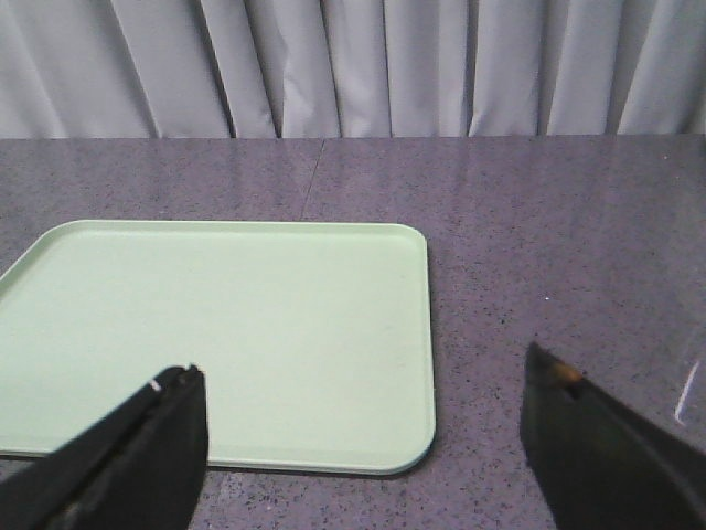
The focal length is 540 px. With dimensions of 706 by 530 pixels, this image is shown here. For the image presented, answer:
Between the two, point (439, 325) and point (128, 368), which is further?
point (439, 325)

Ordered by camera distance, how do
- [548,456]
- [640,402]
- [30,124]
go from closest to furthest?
[548,456]
[640,402]
[30,124]

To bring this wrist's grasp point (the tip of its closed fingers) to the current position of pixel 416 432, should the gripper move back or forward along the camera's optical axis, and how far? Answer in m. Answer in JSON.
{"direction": "forward", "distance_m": 0.233}

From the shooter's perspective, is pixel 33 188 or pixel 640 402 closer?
pixel 640 402

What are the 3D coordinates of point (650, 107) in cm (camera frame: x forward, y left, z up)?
(68.8, -37.8, 18.1)

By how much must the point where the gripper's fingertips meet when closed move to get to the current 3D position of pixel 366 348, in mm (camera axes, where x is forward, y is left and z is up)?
(294, -10, -41)

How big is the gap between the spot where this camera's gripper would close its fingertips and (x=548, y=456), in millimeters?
38

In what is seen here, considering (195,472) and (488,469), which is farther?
(488,469)

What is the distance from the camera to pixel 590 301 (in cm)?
44.8

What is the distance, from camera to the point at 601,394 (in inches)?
3.69

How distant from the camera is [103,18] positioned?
27.13 inches

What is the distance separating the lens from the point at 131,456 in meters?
0.08

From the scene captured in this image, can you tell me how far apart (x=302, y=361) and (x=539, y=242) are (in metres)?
0.26

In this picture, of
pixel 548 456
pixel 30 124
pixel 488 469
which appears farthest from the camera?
pixel 30 124

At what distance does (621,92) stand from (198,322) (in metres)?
0.59

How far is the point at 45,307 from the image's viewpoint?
46.1 centimetres

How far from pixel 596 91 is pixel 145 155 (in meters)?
0.58

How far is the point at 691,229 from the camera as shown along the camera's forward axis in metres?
0.53

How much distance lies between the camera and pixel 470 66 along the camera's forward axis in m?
0.70

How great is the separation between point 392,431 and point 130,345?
210 millimetres

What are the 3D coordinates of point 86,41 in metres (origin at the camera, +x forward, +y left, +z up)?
(0.708, 0.339, 0.272)

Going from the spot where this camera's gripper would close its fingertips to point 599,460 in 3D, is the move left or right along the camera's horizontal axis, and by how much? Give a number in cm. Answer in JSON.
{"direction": "right", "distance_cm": 3.5}

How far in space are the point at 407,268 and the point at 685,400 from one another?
227mm

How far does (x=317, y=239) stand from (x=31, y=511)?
0.47 metres

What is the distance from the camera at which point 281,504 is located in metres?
0.32

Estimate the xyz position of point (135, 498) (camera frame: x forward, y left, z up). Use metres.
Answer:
(0.085, 0.033, -0.038)

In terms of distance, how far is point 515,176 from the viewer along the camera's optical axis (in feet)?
2.07
